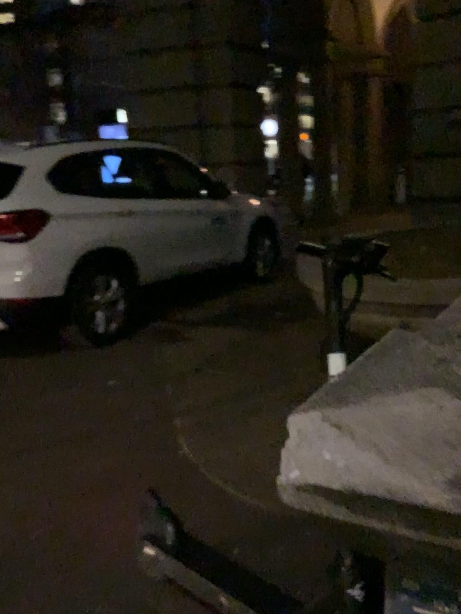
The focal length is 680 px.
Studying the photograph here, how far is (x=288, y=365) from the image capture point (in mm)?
4364

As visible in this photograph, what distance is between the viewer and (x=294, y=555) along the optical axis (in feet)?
7.64

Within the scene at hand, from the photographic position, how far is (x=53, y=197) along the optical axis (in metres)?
4.94

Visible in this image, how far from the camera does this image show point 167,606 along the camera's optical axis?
2099mm

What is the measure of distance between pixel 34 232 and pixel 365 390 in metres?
4.16

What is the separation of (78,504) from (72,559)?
387 millimetres

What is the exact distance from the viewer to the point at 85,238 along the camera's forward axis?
16.5ft

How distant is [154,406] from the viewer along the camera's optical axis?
3.82 meters

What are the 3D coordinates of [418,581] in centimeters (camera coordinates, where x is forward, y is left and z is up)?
(69, -20, -29)

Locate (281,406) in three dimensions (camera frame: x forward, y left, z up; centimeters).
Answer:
(368, -28, -54)

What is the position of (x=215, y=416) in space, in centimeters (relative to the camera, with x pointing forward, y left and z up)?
(363, 8, -58)

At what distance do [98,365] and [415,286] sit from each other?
8.12 ft

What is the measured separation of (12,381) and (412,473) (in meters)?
4.00

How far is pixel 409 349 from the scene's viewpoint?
1010mm

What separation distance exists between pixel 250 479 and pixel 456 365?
2116 millimetres

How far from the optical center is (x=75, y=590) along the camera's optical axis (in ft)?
7.24

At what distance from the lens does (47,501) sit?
2.79m
